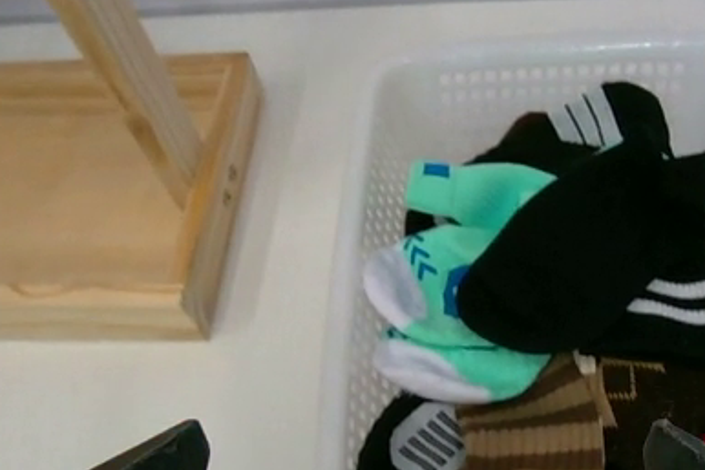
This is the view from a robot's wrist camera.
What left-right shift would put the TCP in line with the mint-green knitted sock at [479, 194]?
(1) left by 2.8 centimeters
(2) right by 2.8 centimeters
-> (2)
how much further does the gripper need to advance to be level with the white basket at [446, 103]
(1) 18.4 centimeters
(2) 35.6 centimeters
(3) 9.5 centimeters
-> (2)
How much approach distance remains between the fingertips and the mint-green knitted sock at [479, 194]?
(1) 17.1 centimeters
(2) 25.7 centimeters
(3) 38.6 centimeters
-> (2)
